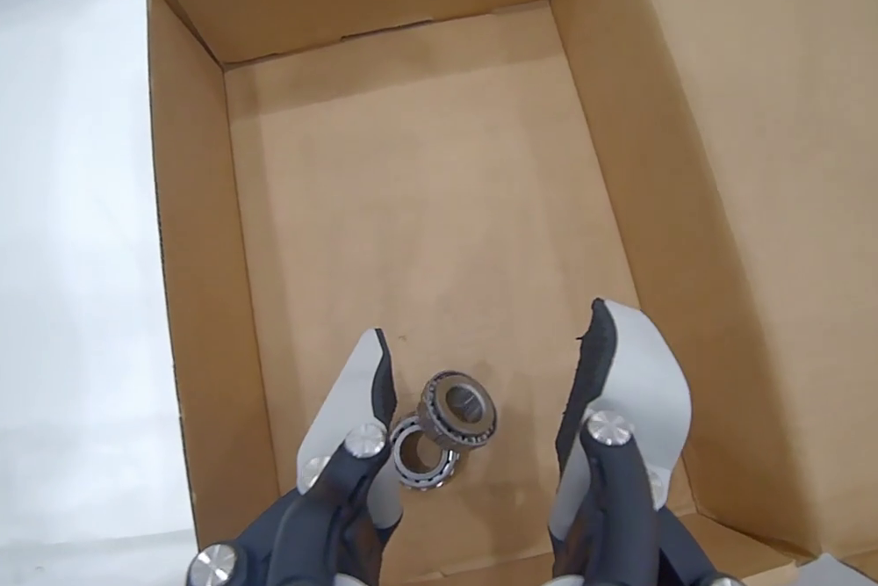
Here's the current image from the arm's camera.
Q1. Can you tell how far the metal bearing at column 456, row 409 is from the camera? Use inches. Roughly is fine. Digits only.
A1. 7

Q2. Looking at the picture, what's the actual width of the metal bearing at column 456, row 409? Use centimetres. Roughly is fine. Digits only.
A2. 4

